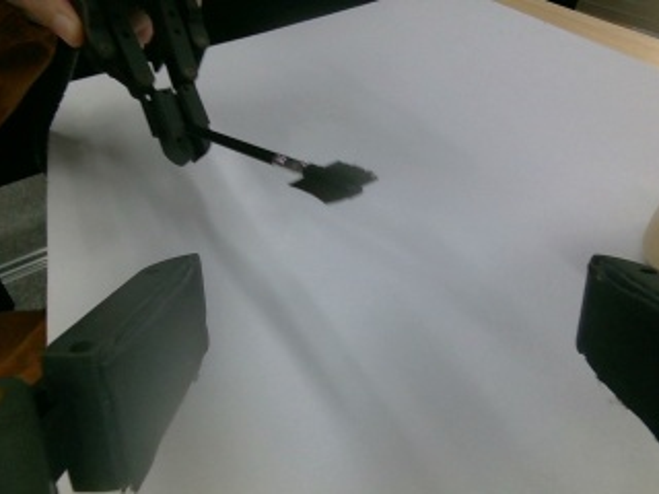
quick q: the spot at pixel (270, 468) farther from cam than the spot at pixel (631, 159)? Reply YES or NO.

NO

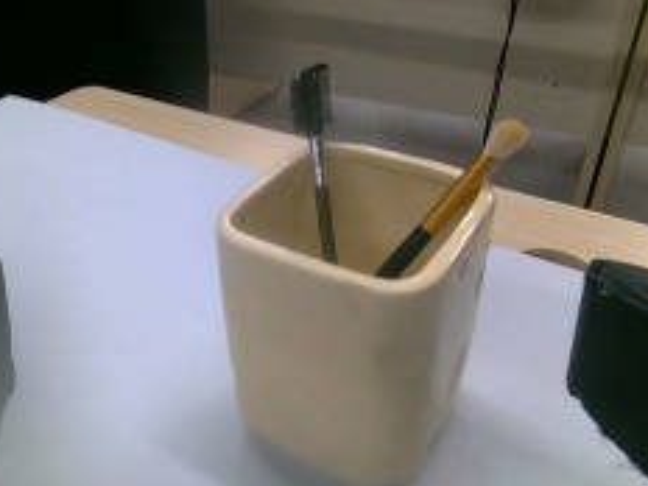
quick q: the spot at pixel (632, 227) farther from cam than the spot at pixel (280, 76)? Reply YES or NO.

NO

